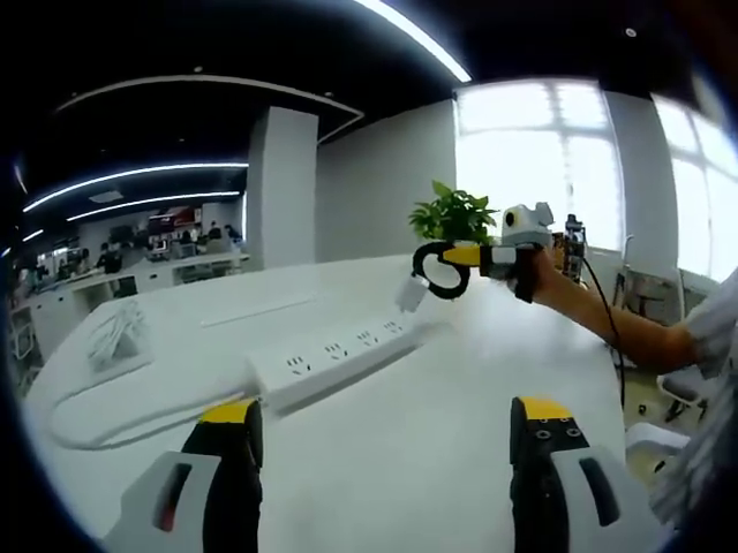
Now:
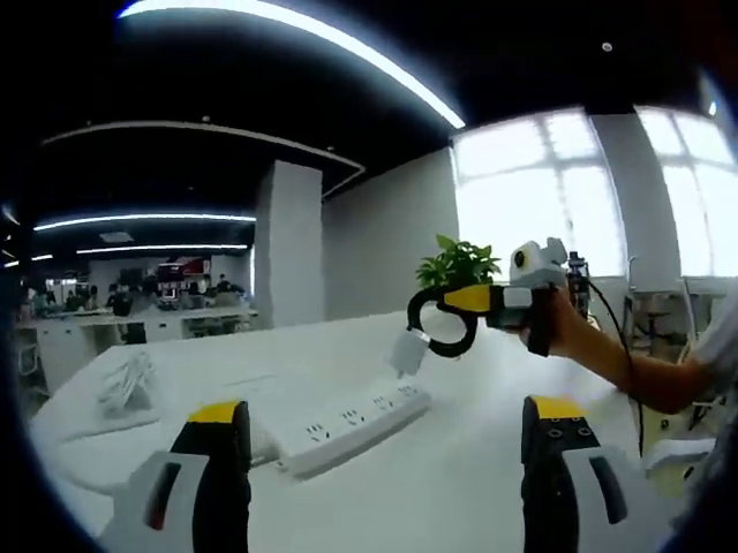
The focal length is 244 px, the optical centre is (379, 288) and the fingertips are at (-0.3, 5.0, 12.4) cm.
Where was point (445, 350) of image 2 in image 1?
[442, 293]
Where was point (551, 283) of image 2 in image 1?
[536, 244]
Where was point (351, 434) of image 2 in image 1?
[334, 369]
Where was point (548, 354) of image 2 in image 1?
[532, 300]
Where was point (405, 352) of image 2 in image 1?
[408, 294]
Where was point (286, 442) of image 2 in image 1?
[266, 378]
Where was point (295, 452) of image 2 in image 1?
[275, 387]
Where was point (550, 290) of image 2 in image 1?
[535, 250]
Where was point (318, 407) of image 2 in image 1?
[302, 340]
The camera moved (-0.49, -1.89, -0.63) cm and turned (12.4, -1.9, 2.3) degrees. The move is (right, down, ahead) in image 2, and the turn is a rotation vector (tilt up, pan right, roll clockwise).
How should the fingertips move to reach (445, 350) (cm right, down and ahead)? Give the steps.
Match in image 1: (442, 293)
Lens distortion: too large to triangulate
Depth by eye ≈ 27.8 cm
Right of the camera ≈ 7.9 cm
Down from the camera ≈ 7.4 cm
From the fingertips = (right, down, depth) - fingertips = (7.9, 7.4, 27.8) - (-0.3, 5.0, 12.4) = (8.2, 2.4, 15.4) cm
Is that point where the fingertips would close? no
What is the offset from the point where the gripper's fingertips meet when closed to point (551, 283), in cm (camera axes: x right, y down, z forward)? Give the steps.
Match in image 1: (536, 244)
Lens distortion: too large to triangulate
Depth by eye ≈ 24.9 cm
Right of the camera ≈ 21.4 cm
Down from the camera ≈ -0.6 cm
From the fingertips = (right, down, depth) - fingertips = (21.4, -0.6, 24.9) - (-0.3, 5.0, 12.4) = (21.7, -5.6, 12.5) cm
Is that point where the fingertips would close? no
